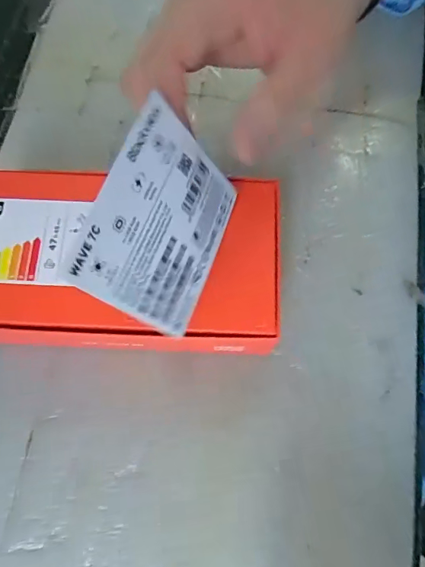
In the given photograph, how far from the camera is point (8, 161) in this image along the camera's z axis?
319 mm

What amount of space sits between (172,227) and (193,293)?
3.4cm

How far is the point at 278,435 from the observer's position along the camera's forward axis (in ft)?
0.821

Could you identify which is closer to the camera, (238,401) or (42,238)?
(42,238)

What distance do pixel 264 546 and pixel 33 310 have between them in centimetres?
17.8

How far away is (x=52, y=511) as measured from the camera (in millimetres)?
242

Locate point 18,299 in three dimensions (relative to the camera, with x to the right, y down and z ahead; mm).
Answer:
(-100, 8, 219)

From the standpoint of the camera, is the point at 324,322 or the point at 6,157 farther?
the point at 6,157

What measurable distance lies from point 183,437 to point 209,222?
0.434 ft

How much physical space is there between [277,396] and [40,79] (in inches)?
11.52

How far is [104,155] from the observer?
32.6cm

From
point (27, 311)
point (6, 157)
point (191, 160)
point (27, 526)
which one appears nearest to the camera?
point (191, 160)

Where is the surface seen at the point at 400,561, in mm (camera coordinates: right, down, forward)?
(98, 145, 223)

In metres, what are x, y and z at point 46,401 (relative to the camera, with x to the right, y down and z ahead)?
(-0.101, 0.072, 0.260)

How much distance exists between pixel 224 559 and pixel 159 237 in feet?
0.595

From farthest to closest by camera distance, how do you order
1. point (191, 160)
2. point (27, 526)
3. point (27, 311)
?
point (27, 526) → point (27, 311) → point (191, 160)

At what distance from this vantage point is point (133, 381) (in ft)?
0.860

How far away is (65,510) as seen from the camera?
0.242 metres

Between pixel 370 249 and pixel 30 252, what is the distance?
0.212 metres

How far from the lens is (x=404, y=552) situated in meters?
0.223

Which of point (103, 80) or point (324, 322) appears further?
point (103, 80)

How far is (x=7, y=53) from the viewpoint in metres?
0.347

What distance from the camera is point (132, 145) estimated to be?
0.157 meters
